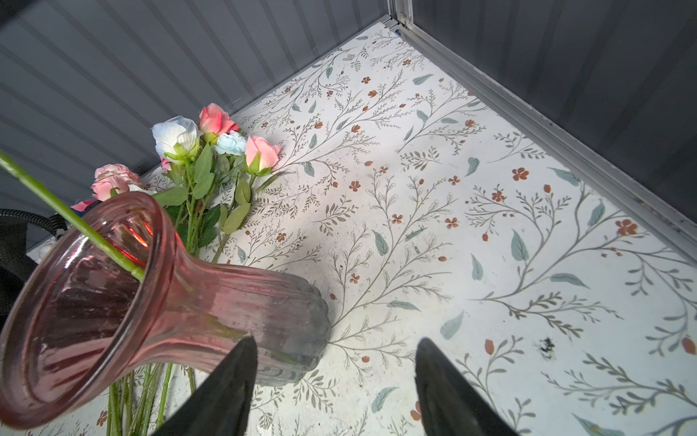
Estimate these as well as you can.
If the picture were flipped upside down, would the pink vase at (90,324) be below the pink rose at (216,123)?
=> No.
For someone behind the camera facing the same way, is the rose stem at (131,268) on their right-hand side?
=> No.
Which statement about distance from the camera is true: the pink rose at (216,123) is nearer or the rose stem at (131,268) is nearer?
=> The rose stem is nearer.
